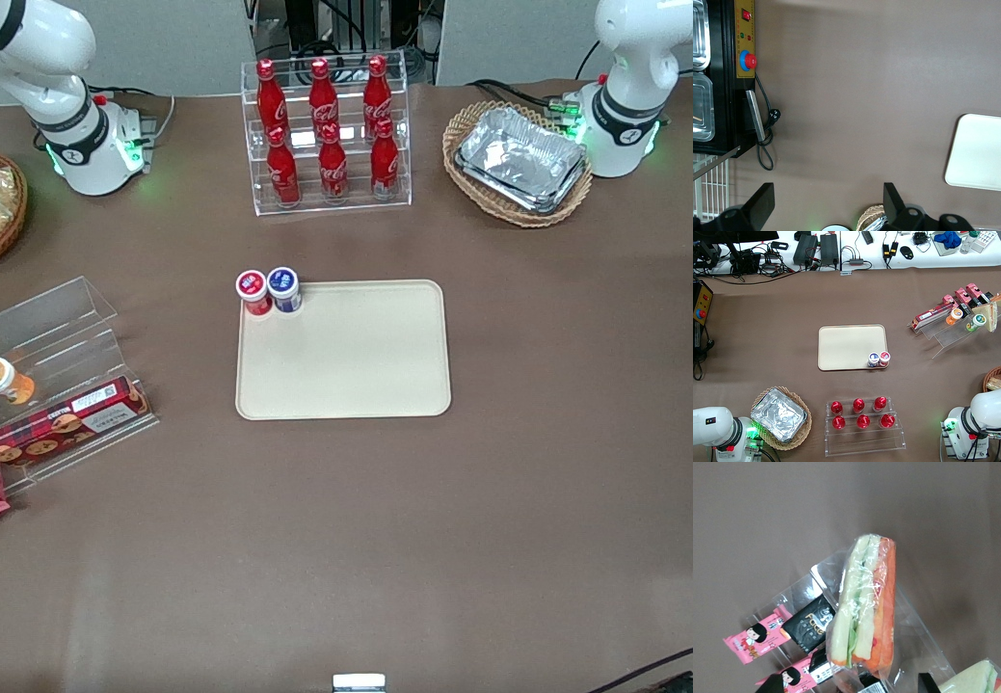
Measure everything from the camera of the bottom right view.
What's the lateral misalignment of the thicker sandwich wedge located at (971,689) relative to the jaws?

Roughly 12.7 centimetres to the right.

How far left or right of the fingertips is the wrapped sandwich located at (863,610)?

It's 0.6 centimetres to the right.

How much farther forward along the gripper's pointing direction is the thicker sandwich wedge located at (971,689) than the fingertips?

Around 9.5 centimetres forward.

